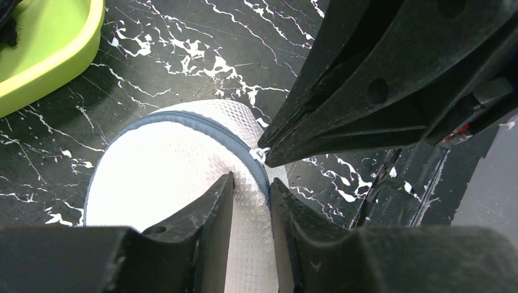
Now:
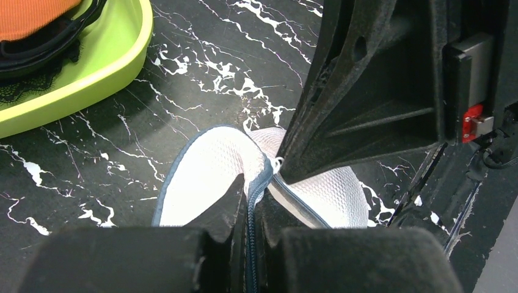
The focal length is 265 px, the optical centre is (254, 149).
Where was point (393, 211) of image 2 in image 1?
[370, 184]
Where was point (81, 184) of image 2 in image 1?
[43, 186]
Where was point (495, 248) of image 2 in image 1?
[459, 210]
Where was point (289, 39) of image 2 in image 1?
[260, 11]
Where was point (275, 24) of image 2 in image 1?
out of view
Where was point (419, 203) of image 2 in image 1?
[394, 174]
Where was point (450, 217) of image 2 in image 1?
[421, 185]
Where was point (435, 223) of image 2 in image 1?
[408, 191]
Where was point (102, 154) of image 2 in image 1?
[63, 152]
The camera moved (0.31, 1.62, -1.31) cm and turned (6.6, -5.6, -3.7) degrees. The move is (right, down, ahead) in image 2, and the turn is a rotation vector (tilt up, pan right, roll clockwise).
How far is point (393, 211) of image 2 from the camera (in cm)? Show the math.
In image 1: (370, 184)
Lens distortion: small
With the camera's turn undone = (370, 184) rotated by (-6.6, 5.6, 3.7) degrees = (402, 227)
Parallax in y = 227 - 211 = 16 px
Pixels from centre = 227 - 149 = 78 px
Depth = (focal length * move down - pixels from centre * move ahead) / parallax = (265 * 1.62 - 78 * (-1.31)) / 16 = (429.3 - (-102.18)) / 16 = 531.48 / 16 = 33.2 cm
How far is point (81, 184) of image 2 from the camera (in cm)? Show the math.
In image 1: (43, 186)
Lens distortion: small
With the camera's turn undone = (43, 186) rotated by (-6.6, 5.6, 3.7) degrees = (76, 202)
Parallax in y = 202 - 184 = 18 px
Pixels from centre = 202 - 149 = 53 px
Depth = (focal length * move down - pixels from centre * move ahead) / parallax = (265 * 1.62 - 53 * (-1.31)) / 18 = (429.3 - (-69.43)) / 18 = 498.73 / 18 = 27.7 cm
